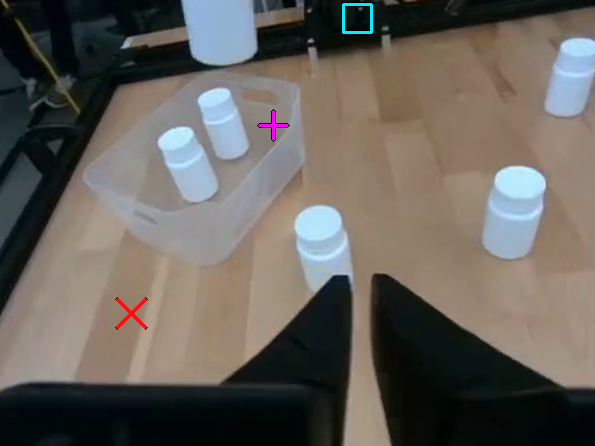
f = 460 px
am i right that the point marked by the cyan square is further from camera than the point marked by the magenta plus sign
Yes.
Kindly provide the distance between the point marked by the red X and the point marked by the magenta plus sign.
0.247 metres.
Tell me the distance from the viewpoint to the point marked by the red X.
0.405 metres.
